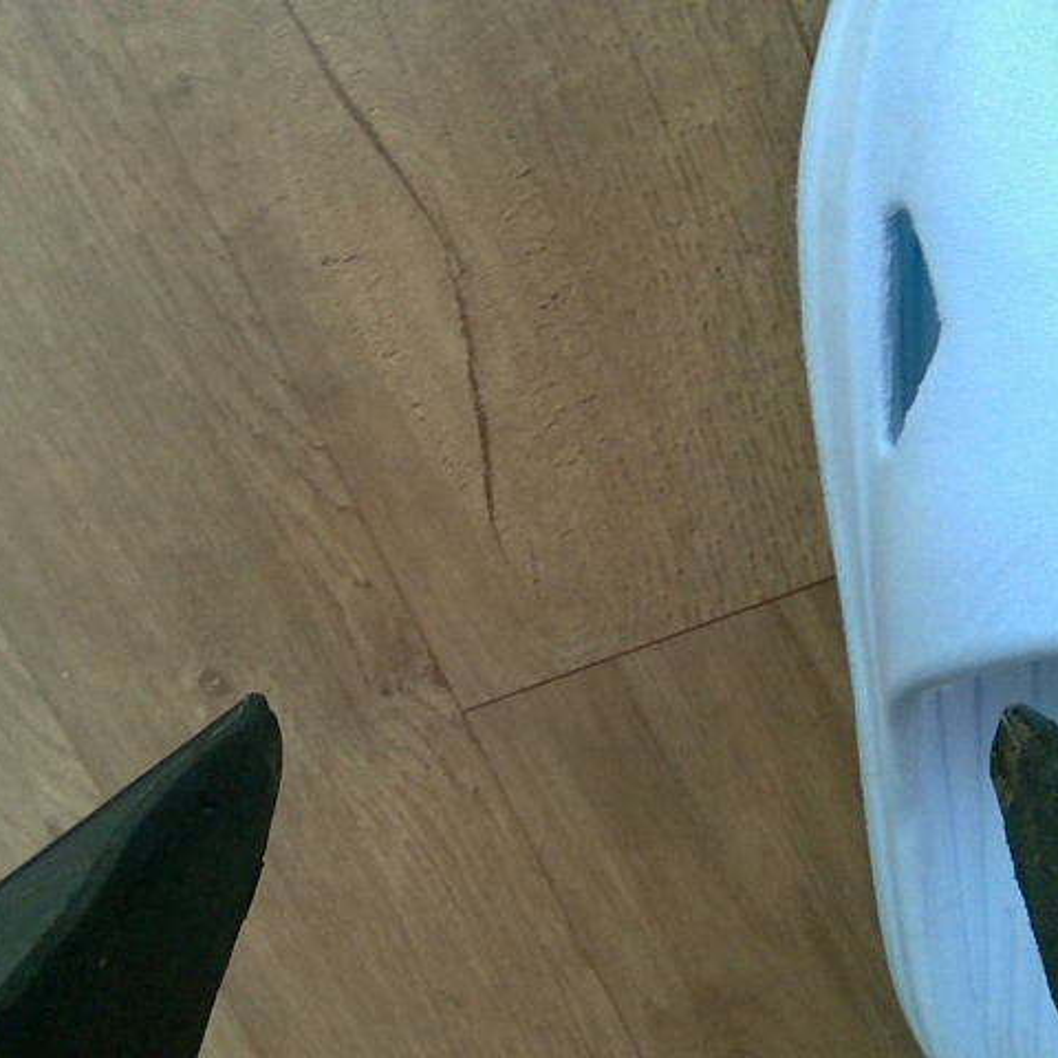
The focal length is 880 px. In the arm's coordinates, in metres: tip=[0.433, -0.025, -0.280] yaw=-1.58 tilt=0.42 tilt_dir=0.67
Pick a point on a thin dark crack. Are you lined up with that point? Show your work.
Thin dark crack: pixel (477, 393)
Where the gripper would land: (689, 593)
Offset right in the picture ≈ -0.039 m
Offset up in the picture ≈ 0.035 m
Picture right, in the arm's axes = (cos(yaw), sin(yaw)) = (cos(-1.58), sin(-1.58)) = (-0.009, -1.000)
Picture up, in the arm's axes = (-sin(yaw), cos(yaw)) = (1.000, -0.009)
Move = offset right * picture right + offset up * picture up = -0.039 * (-0.009, -1.000) + 0.035 * (1.000, -0.009) = (0.035, 0.039) m
Goal = tip + move = (0.433, -0.025) + (0.035, 0.039) = (0.468, 0.014) m
Length of the move = sqrt(0.035^2 + 0.039^2) = 0.052 m
Lined up (within 0.02 m)? 0.052 >= 0.02, so no
